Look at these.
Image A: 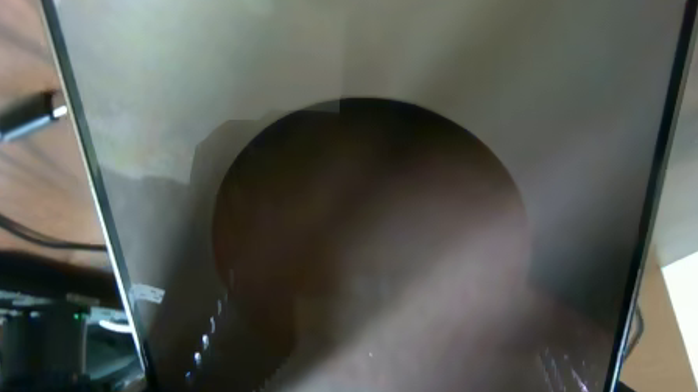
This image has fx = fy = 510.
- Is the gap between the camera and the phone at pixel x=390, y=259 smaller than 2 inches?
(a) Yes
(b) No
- b
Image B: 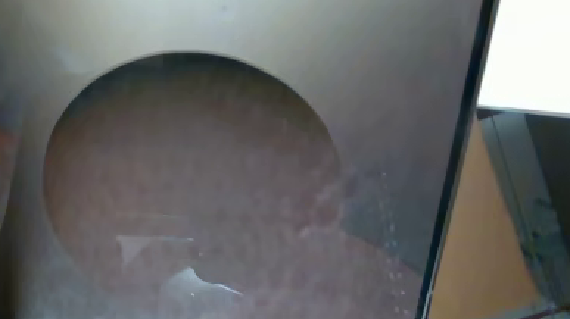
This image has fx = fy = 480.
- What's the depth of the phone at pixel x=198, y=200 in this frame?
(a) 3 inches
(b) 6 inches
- a
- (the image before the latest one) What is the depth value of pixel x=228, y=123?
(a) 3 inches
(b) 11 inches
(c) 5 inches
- a
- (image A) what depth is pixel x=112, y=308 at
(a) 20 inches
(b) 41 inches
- a
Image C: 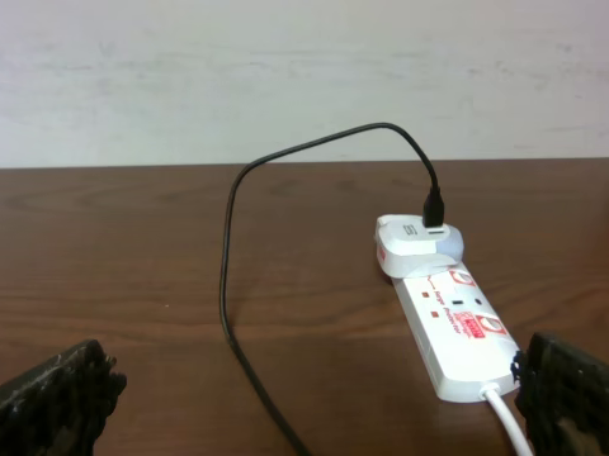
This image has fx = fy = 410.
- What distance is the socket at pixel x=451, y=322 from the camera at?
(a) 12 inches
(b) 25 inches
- a
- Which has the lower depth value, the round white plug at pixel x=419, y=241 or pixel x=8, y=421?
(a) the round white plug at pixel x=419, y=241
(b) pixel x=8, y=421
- b
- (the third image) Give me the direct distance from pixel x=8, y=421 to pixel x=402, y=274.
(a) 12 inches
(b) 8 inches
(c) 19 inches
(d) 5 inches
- a
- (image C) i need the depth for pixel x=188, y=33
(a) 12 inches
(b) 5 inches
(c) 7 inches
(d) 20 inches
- d
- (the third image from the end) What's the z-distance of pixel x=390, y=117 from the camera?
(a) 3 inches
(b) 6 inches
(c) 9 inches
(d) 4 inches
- a
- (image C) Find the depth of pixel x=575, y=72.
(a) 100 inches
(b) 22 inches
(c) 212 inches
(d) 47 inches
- b
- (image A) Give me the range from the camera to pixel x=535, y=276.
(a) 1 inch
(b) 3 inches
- b
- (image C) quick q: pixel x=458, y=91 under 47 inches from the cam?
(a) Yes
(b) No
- a
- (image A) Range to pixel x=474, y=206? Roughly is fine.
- 3 inches
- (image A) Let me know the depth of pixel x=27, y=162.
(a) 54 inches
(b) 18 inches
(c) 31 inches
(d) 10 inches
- d
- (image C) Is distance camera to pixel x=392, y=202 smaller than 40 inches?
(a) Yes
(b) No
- a
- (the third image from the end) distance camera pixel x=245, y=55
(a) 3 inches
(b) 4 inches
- a
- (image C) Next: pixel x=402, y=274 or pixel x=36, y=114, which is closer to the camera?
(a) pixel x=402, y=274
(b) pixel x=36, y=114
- a
